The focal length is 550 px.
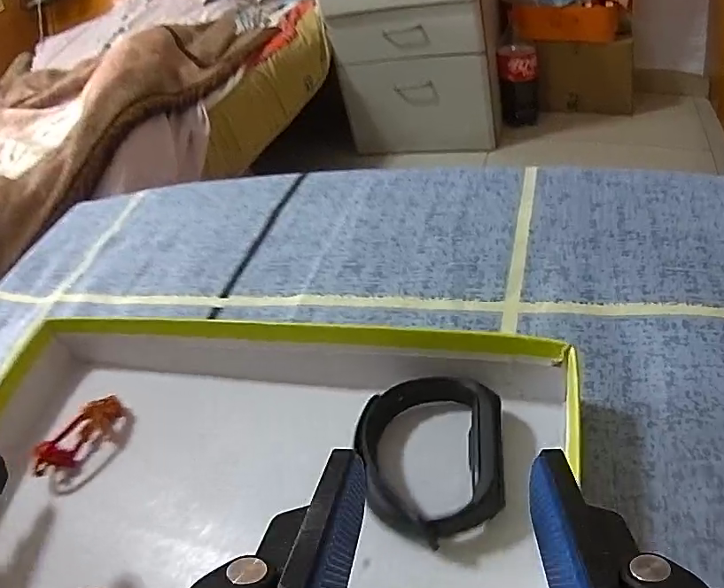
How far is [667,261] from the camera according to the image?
0.23 m

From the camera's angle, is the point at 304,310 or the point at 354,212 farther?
the point at 354,212

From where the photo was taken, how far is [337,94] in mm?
1413

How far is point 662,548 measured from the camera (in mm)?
143

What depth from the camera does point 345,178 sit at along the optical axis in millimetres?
357

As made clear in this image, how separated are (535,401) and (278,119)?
1.08m

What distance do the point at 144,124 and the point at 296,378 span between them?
2.396ft

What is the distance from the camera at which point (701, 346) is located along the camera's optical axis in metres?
0.20

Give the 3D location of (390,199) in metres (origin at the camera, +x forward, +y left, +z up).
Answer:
(0.323, -0.016, 0.056)

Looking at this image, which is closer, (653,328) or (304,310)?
(653,328)

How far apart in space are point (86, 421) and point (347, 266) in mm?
157

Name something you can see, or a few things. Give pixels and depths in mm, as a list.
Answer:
- bed (2,160): 966 mm
- black wristband (437,460): 191 mm

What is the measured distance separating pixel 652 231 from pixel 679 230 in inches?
0.59

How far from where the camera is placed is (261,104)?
3.628ft

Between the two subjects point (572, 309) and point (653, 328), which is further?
point (572, 309)

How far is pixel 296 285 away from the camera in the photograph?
28.7 centimetres

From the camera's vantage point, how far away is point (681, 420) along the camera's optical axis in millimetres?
175

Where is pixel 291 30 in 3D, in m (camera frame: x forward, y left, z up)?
(1.227, 0.191, 0.645)
